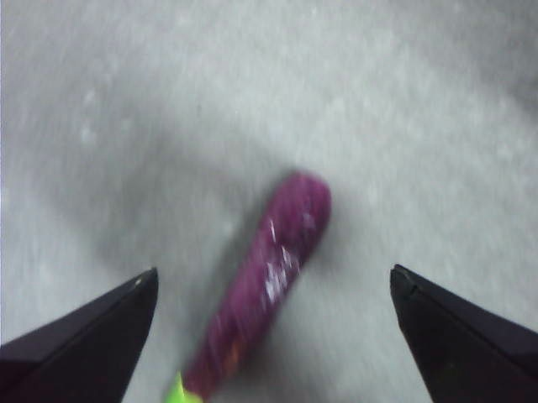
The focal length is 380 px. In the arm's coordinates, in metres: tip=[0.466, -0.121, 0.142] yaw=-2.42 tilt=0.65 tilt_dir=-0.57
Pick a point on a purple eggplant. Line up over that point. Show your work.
Purple eggplant: at (294, 222)
Going straight down, the gripper lands at: (315, 290)
Gap right in the picture ≈ -0.008 m
Gap up in the picture ≈ 0.040 m
Picture right, in the arm's axes = (cos(yaw), sin(yaw)) = (cos(-2.42), sin(-2.42)) = (-0.751, -0.661)
Picture up, in the arm's axes = (-sin(yaw), cos(yaw)) = (0.661, -0.751)
Move = gap right × picture right + gap up × picture up = -0.008 × (-0.751, -0.661) + 0.040 × (0.661, -0.751) = (0.032, -0.025) m
Target = tip + move = (0.466, -0.121) + (0.032, -0.025) = (0.498, -0.146) m
Length of the move = √(0.032² + (-0.025)²) = 0.041 m
Already lined up (within 0.02 m)? 0.041 ≥ 0.02, so no
